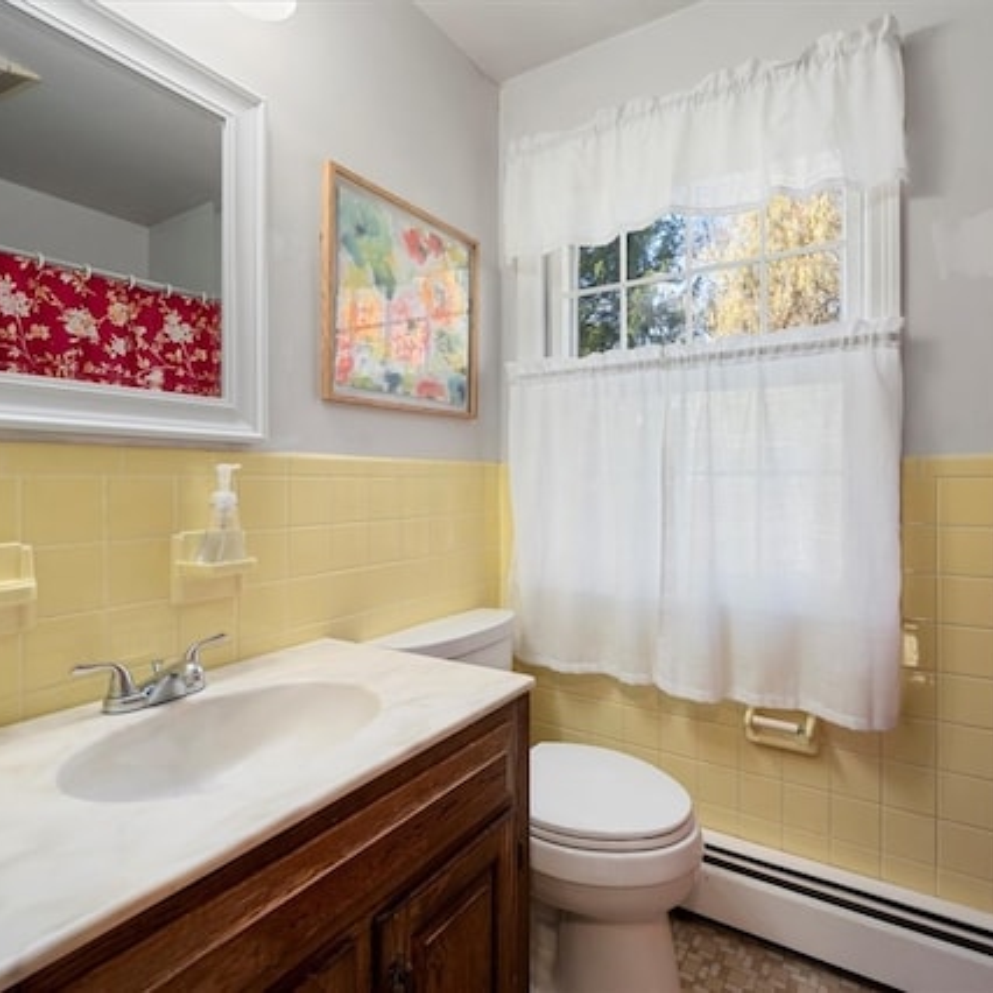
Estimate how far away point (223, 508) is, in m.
1.137
